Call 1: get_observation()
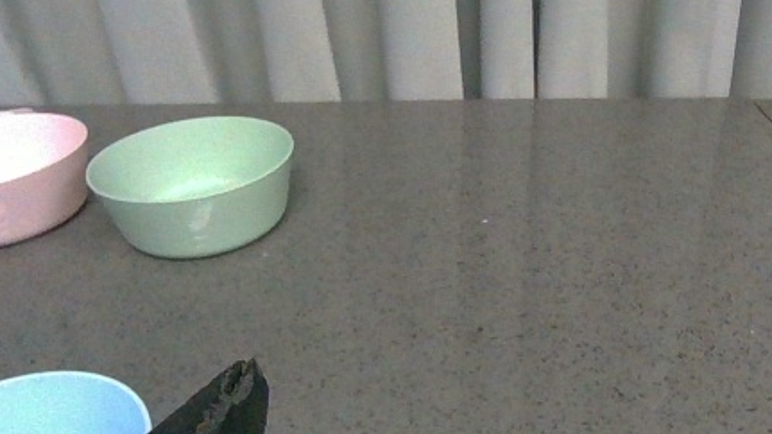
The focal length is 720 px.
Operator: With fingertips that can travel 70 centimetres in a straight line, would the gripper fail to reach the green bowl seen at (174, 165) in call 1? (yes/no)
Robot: No
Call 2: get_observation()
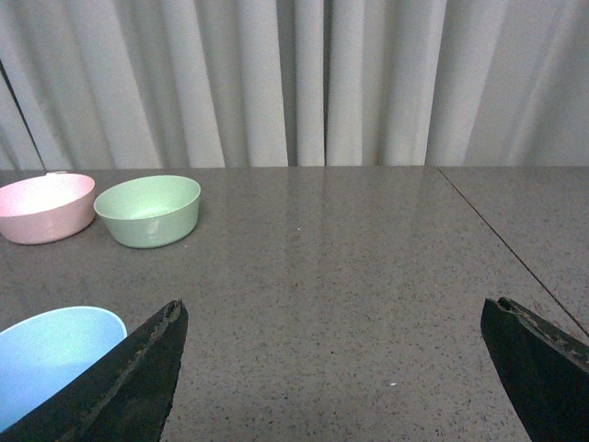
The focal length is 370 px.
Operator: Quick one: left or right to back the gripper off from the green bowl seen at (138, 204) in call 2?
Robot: Right
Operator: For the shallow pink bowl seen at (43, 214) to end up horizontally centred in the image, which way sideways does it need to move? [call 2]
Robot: Right
